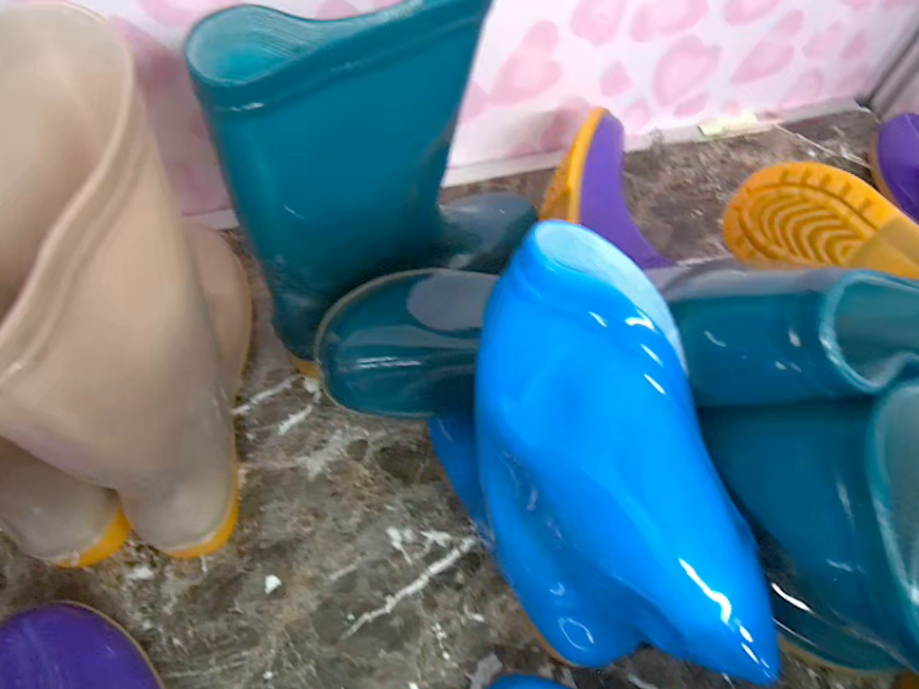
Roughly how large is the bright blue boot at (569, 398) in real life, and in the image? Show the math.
True span ≈ 17.5 cm
Opposite edges: (517, 255), (662, 649)
Span in the image = √((662 - 517)² + (649 - 255)²) = 420 px
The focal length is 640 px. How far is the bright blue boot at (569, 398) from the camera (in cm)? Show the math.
Depth = focal length × true span / span in the image = 640 × 17.5 / 420 = 26.7 cm
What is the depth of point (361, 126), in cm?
30.8
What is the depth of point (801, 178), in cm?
47.3
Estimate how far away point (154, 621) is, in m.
0.400
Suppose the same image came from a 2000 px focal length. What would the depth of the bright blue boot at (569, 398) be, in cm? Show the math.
Depth = focal length × true span / span in the image = 2000 × 17.5 / 420 = 83.3 cm
